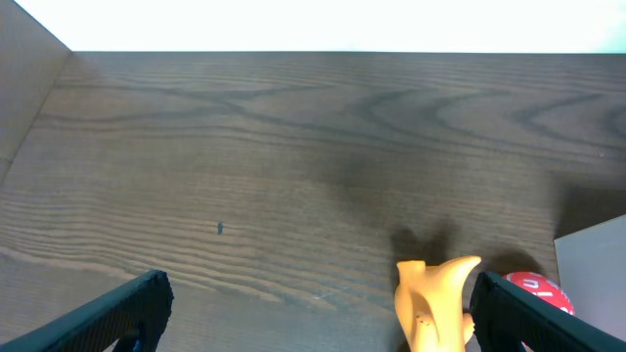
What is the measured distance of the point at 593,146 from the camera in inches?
14.30

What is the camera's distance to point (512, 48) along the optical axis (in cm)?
42.2

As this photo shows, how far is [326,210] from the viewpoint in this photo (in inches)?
14.98

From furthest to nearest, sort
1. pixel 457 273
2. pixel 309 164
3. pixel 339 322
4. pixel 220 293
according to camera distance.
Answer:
pixel 309 164
pixel 220 293
pixel 339 322
pixel 457 273

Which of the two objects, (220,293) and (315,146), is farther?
(315,146)

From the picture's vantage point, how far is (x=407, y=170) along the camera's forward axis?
0.39 metres

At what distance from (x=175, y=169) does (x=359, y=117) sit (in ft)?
0.85

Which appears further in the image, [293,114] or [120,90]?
[120,90]

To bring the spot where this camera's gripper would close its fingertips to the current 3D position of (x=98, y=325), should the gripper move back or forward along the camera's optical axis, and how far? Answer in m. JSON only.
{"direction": "back", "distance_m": 0.026}

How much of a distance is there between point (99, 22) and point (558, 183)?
669mm

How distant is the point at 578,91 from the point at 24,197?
762 millimetres

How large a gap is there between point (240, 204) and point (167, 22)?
0.30 m

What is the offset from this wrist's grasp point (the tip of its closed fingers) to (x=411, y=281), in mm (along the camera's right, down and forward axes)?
(87, 60, 190)

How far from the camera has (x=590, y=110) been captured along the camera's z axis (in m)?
0.38

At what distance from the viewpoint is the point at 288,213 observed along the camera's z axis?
386 millimetres

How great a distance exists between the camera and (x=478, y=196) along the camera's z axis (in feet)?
1.18

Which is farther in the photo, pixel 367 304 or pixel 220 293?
pixel 220 293

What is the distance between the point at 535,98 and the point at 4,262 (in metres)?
0.72

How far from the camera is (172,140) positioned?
0.45 m

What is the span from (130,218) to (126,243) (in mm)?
33

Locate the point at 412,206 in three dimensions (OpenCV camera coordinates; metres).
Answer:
(0.112, 0.035, 0.367)

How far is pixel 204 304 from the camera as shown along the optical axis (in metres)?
0.36

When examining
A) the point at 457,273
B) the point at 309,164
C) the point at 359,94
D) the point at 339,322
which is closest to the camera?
the point at 457,273

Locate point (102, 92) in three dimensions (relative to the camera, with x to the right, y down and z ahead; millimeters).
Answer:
(-347, -137, 512)

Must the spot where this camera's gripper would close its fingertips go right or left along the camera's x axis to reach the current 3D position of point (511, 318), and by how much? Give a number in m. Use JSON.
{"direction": "right", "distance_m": 0.045}

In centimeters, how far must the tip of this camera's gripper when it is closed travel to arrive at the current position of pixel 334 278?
26.7

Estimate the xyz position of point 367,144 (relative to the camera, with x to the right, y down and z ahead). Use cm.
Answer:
(6.6, -4.1, 40.6)
